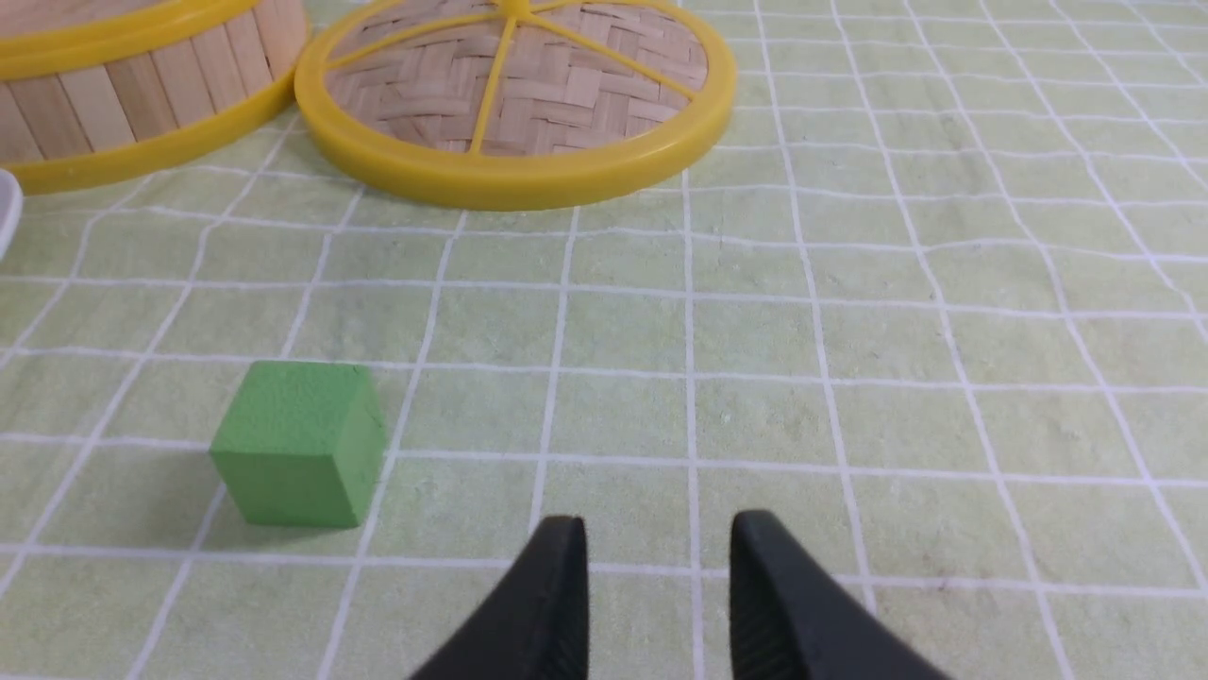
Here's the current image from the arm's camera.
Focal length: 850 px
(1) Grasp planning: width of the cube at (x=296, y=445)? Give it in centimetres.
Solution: 5.1 centimetres
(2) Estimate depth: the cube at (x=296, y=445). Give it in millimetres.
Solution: 231 millimetres
